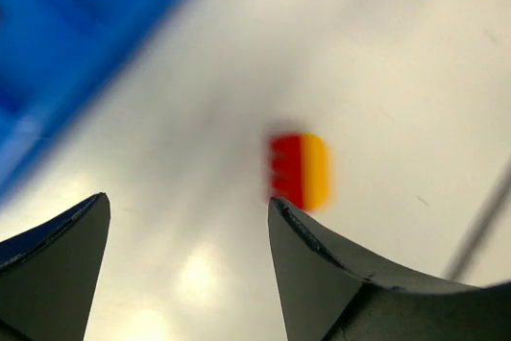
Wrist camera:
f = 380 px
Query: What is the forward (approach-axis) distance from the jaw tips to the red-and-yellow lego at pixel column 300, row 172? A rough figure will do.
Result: Close to 10 centimetres.
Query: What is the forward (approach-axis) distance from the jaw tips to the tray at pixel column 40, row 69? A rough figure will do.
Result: Close to 16 centimetres.
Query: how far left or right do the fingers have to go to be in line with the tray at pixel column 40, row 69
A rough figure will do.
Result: Roughly 12 centimetres to the left for the tray at pixel column 40, row 69.
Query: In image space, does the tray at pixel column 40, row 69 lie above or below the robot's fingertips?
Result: In the camera image, the tray at pixel column 40, row 69 is above the robot's fingertips.
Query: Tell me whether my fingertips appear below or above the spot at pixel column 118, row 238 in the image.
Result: The fingertips appear above the spot at pixel column 118, row 238 in the image.
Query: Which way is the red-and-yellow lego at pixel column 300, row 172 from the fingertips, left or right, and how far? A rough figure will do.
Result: Just about 8 centimetres to the right.
